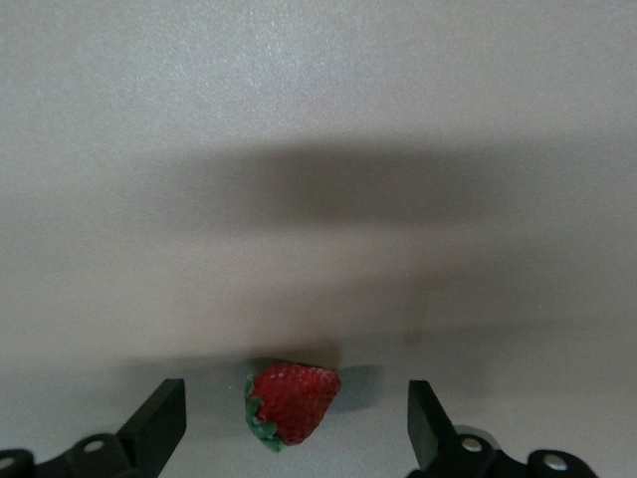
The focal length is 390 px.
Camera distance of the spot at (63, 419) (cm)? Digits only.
17
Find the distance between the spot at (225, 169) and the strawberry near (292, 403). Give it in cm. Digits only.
9
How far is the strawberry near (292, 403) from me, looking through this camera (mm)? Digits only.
140
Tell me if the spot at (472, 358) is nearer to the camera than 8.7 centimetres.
no
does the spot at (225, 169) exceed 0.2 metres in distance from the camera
no
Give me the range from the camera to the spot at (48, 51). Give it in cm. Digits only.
12
